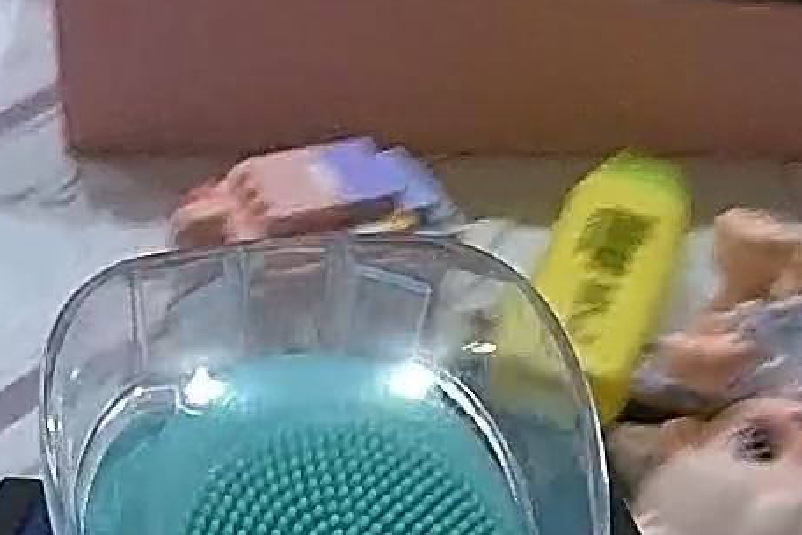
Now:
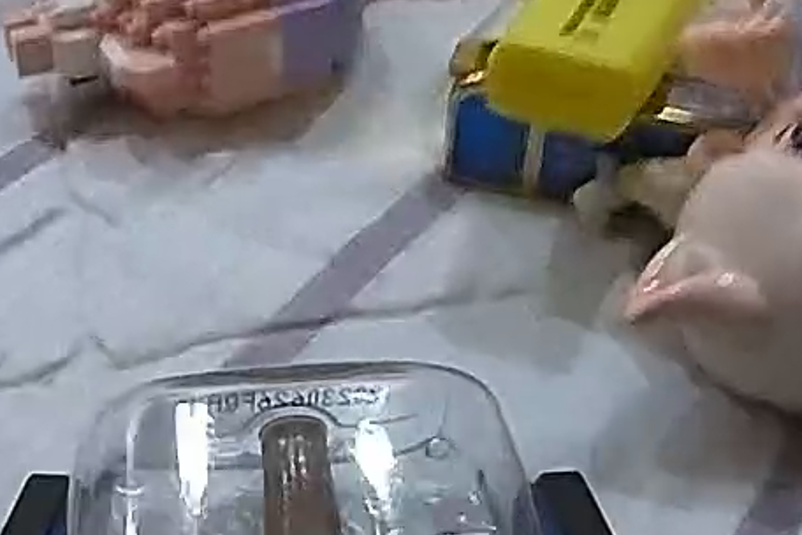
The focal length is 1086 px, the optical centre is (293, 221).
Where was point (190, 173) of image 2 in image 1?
hidden
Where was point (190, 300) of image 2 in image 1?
hidden
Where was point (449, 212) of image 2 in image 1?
hidden
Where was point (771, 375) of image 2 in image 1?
out of view
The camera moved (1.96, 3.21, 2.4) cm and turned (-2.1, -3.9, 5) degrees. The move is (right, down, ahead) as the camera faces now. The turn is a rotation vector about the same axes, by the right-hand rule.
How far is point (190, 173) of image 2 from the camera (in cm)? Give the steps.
In image 1: hidden, so can't triangulate
Depth ≈ 17.3 cm
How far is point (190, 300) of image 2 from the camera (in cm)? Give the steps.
In image 1: hidden, so can't triangulate
Depth ≈ 15.1 cm
